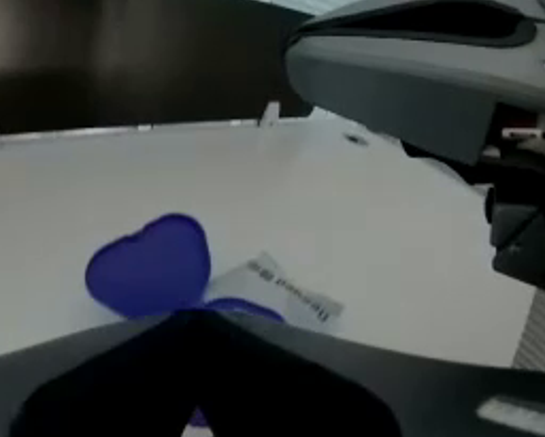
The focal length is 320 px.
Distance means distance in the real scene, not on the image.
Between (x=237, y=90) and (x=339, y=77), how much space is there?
1.680ft

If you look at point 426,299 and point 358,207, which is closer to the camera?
point 426,299

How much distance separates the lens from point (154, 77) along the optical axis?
0.431m

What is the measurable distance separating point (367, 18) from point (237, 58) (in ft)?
1.567

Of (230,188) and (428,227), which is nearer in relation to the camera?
(230,188)

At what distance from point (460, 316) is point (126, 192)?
42.1cm

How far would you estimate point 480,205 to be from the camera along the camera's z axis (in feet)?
2.116

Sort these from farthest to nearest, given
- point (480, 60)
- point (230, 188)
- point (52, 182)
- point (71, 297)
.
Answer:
point (230, 188) > point (52, 182) > point (71, 297) > point (480, 60)

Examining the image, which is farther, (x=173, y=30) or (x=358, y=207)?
(x=358, y=207)

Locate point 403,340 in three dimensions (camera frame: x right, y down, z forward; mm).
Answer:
(131, 121, 319)

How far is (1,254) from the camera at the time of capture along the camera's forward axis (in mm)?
229

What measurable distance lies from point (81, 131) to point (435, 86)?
1.547ft

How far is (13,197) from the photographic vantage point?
0.922ft

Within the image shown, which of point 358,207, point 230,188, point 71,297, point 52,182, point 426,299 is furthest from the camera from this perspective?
point 358,207

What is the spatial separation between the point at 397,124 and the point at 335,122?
0.772 metres

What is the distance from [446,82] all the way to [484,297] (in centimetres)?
43.2

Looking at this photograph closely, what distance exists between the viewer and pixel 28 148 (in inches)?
13.70

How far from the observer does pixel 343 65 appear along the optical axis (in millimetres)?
86

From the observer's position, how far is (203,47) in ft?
1.493

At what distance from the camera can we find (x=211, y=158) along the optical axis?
48.2 cm

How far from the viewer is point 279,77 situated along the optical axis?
2.004ft

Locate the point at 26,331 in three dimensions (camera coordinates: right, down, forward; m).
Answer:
(-0.178, 0.094, 0.196)

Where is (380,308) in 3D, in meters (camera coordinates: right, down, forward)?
(0.113, 0.094, 0.343)
